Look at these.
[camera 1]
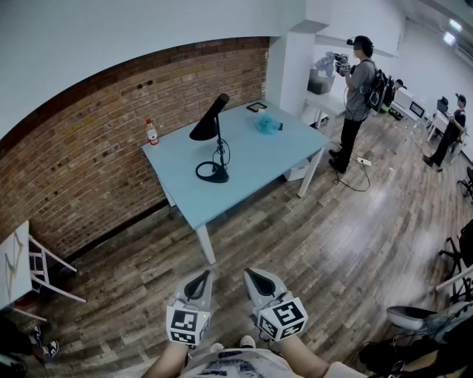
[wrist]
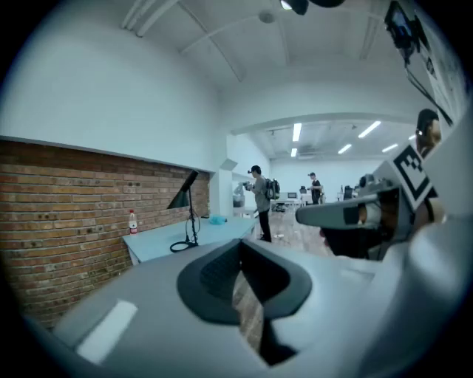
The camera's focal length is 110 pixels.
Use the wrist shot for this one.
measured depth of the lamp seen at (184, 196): 2.1 feet.
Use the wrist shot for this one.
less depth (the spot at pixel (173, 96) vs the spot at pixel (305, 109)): The spot at pixel (173, 96).
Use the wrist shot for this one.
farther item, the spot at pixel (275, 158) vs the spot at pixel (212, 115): The spot at pixel (275, 158).
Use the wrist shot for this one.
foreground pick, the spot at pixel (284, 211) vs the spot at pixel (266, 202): The spot at pixel (266, 202).
